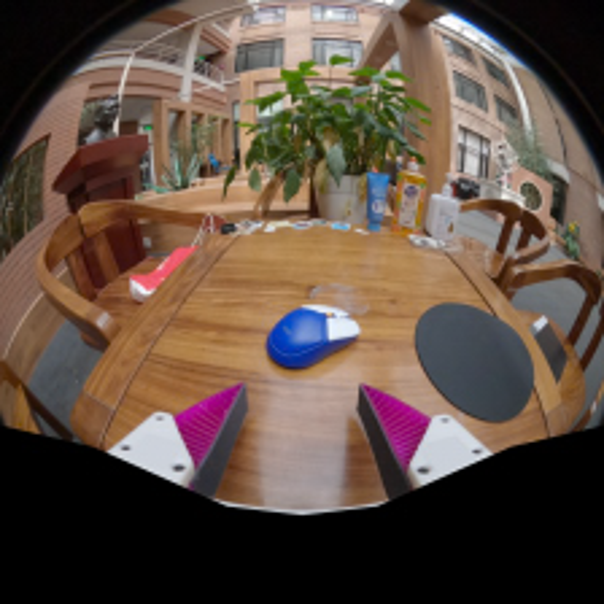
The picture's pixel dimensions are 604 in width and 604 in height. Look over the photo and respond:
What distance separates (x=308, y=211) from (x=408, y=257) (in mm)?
1029

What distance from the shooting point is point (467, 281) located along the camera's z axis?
0.40 metres

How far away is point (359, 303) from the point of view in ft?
1.10

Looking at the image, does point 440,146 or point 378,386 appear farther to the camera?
point 440,146

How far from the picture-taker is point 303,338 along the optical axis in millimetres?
235

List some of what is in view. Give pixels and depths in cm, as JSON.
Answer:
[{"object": "wooden table", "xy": [284, 416], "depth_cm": 19.5}, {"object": "potted plant", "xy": [343, 136], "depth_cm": 89.2}]

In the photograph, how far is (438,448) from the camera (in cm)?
7.1

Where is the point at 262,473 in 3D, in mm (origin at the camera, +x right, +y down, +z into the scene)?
(-31, 137, 149)

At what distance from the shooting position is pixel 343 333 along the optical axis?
252mm

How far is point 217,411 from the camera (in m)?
0.12

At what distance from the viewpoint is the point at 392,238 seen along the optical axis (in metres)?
0.56

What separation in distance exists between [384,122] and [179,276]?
40.36 inches

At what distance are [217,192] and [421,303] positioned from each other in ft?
6.95

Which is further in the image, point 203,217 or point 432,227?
point 203,217

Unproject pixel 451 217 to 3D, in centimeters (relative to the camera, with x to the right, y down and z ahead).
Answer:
(41.5, -23.4, 52.8)

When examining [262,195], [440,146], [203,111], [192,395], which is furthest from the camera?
[203,111]

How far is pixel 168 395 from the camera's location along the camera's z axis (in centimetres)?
20.2

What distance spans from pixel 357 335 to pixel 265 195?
92.4 cm
